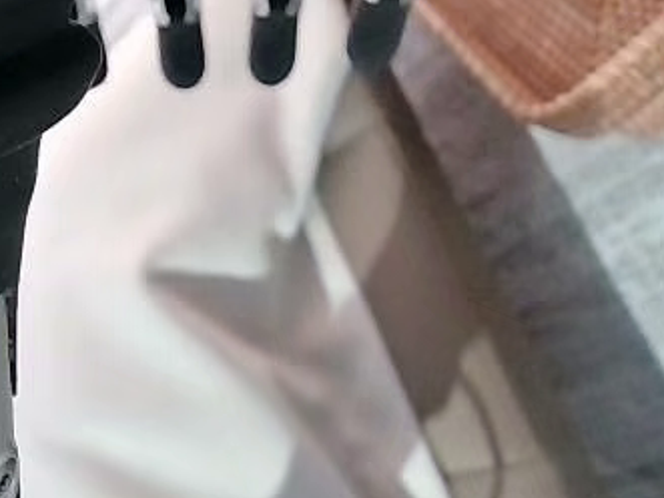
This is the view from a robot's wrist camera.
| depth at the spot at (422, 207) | 0.441m |
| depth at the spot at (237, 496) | 0.346m |
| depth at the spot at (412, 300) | 0.424m |
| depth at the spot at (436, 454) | 0.406m |
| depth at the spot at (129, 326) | 0.345m |
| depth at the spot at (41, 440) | 0.338m |
